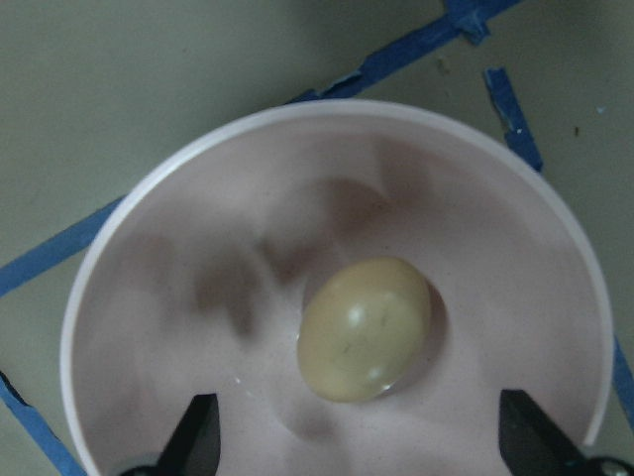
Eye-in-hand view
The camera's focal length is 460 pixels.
far object point <286, 450> vs point <118, 314>:
Point <286, 450>
farthest of point <188, 236> and point <533, 457>:
Point <188, 236>
distance from point <118, 314> to point <156, 93>:
8.6 cm
point <156, 93> z distance from camera:
17.3 cm
measured distance point <286, 450> to point <533, 457>:
9.3 cm
point <368, 450> ↔ point <188, 236> distance:
10.9 cm
point <368, 450> camera distance:
18.1 cm
camera-to-point <585, 202> distance:
18.9 cm
